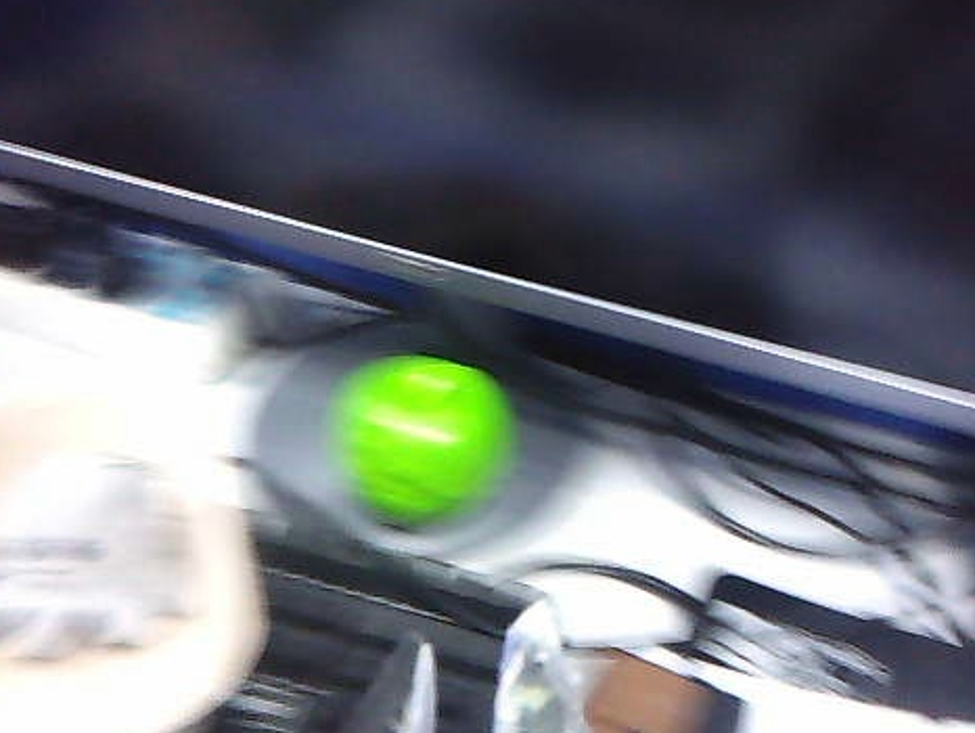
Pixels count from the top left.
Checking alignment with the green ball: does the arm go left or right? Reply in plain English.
Pretty sure it's left.
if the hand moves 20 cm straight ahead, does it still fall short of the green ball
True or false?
true
